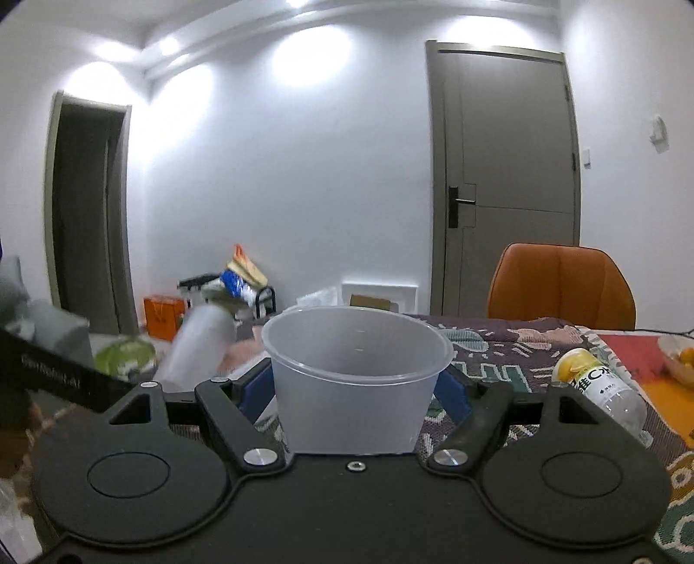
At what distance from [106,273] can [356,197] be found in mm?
2245

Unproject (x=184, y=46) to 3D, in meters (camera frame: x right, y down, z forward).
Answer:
(-1.389, -1.951, 1.789)

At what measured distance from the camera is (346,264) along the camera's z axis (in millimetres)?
1923

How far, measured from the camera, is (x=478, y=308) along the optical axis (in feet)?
5.74

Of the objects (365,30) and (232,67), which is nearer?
(365,30)

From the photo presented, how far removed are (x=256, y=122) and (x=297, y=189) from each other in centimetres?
57.9

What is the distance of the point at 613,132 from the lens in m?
0.99

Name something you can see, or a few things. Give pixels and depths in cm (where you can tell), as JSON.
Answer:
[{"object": "translucent plastic cup", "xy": [354, 377]}, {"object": "plastic bottle", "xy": [603, 390], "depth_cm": 22.9}]

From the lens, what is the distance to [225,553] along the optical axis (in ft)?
0.10

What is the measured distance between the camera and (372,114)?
171.0 centimetres

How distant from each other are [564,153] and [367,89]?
122.2 cm

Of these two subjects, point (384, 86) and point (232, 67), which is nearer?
point (384, 86)

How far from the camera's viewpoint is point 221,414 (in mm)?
72

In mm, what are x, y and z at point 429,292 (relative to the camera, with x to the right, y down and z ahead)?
(417, 26, 1819)

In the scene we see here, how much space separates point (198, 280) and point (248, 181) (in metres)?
0.78

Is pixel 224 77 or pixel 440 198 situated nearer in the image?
pixel 440 198

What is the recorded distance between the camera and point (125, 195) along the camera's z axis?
2.13 meters

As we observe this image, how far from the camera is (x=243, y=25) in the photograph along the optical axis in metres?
1.69
